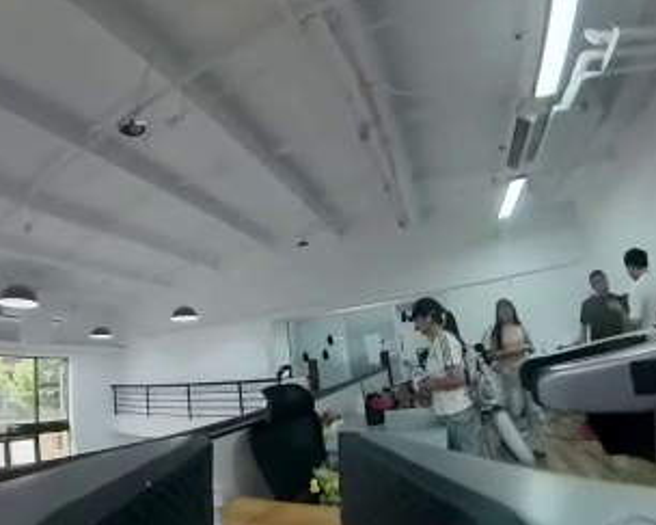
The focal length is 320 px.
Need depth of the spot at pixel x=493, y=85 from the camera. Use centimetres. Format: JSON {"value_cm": 296.1}
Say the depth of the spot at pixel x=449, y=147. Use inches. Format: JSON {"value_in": 157.3}
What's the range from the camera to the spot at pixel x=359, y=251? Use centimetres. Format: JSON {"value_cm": 620.1}
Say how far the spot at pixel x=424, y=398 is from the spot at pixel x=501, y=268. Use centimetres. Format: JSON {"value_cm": 407.1}
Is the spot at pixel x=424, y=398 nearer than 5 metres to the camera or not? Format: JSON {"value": true}
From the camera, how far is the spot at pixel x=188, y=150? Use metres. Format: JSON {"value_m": 3.528}
